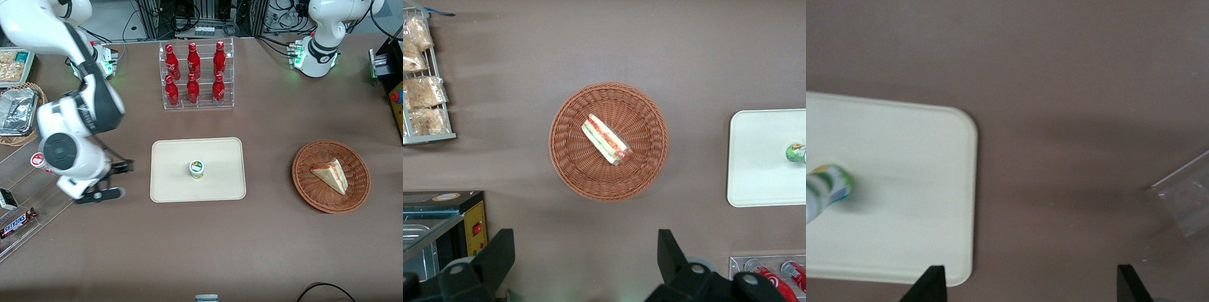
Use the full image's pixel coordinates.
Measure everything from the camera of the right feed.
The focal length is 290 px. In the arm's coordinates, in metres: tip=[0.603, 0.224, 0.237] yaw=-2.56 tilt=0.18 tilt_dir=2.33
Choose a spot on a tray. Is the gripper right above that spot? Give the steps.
Tray: at (912, 204)
Spot straight below the gripper: (1038, 151)
Gap right in the image ≈ -0.180 m
Gap up in the image ≈ -0.070 m
Image right, in the arm's axes = (cos(yaw), sin(yaw)) = (cos(-2.56), sin(-2.56)) = (-0.836, -0.549)
Image up, in the arm's axes = (-sin(yaw), cos(yaw)) = (0.549, -0.836)
Move = gap right * image right + gap up * image up = -0.180 * (-0.836, -0.549) + (-0.070) * (0.549, -0.836) = (0.112, 0.157) m
Target = tip + move = (0.603, 0.224) + (0.112, 0.157) = (0.715, 0.381) m
Distance to move = sqrt(0.112^2 + 0.157^2) = 0.193 m
Lined up (within 0.02 m)? 0.193 >= 0.02, so no
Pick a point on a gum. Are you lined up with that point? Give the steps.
Gum: at (826, 188)
Spot straight below the gripper: (1038, 151)
Gap right in the image ≈ -0.256 m
Gap up in the image ≈ -0.025 m
Image right, in the arm's axes = (cos(yaw), sin(yaw)) = (cos(-2.56), sin(-2.56)) = (-0.836, -0.549)
Image up, in the arm's axes = (-sin(yaw), cos(yaw)) = (0.549, -0.836)
Move = gap right * image right + gap up * image up = -0.256 * (-0.836, -0.549) + (-0.025) * (0.549, -0.836) = (0.200, 0.161) m
Target = tip + move = (0.603, 0.224) + (0.200, 0.161) = (0.803, 0.385) m
Distance to move = sqrt(0.200^2 + 0.161^2) = 0.257 m
Lined up (within 0.02 m)? 0.257 >= 0.02, so no
